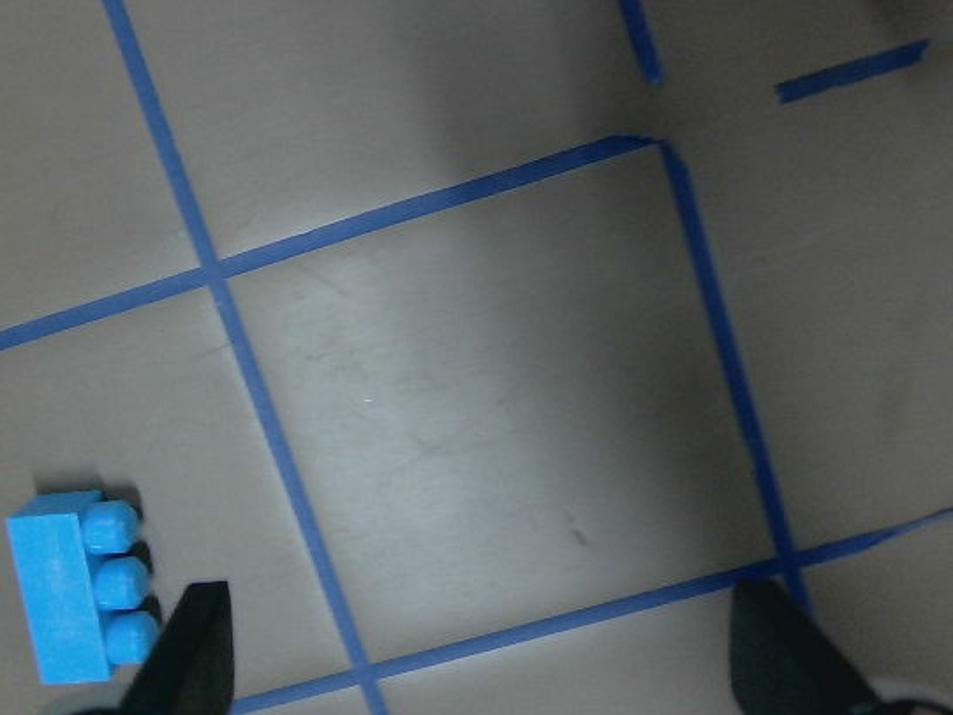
(1) gripper aperture needed for the block located at (x=83, y=589)?
Options: 17 mm | 33 mm | 9 mm | 63 mm
Solution: 63 mm
(2) Along its longest axis, how long is the block located at (x=83, y=589)?
Options: 189 mm | 101 mm
Solution: 101 mm
